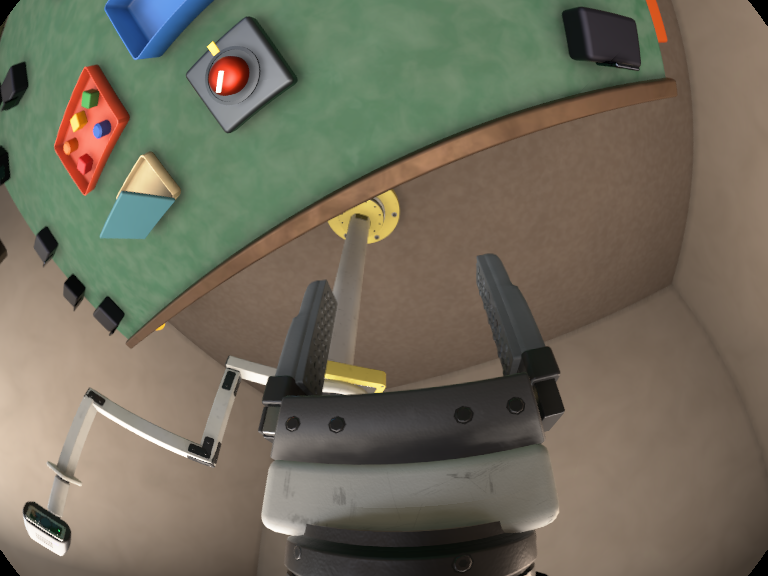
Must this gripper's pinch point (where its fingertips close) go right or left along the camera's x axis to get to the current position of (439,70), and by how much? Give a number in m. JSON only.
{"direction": "right", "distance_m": 0.064}

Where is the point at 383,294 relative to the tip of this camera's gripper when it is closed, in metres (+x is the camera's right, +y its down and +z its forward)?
(-0.012, 0.043, 1.589)

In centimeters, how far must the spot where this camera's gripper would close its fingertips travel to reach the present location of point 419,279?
151.7

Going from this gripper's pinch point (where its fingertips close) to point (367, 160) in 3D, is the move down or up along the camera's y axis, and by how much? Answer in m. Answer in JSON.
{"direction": "up", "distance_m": 0.183}

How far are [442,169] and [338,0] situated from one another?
104.0cm

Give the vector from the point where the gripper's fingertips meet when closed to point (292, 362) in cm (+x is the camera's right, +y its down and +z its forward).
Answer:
(-4.2, 3.0, -3.5)

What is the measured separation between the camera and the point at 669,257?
1.401 m

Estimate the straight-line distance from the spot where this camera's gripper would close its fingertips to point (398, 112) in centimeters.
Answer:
31.0

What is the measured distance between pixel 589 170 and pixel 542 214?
0.377 metres

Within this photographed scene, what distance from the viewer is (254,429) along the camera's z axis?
245.5 cm

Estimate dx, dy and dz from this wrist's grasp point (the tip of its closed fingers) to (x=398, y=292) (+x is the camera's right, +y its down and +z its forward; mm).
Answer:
(80, 31, 1575)

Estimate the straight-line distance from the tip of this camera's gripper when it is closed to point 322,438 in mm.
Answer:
83

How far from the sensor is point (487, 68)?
27.7 cm

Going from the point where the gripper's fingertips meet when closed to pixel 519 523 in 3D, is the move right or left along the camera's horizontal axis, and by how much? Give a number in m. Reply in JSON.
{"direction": "right", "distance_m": 0.018}

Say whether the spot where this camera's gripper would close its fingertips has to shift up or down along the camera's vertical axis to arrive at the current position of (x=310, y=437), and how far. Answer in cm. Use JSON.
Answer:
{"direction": "down", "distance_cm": 4.2}

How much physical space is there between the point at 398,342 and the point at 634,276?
6.412 feet

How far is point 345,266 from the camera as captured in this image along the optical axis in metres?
0.936

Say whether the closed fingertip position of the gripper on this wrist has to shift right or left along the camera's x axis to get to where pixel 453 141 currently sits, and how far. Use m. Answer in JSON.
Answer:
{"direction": "right", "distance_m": 0.085}

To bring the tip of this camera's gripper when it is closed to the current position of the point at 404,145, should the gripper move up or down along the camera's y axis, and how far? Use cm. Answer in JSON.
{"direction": "up", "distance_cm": 19.9}

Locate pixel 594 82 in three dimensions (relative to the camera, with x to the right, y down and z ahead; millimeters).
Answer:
(321, -313, 257)
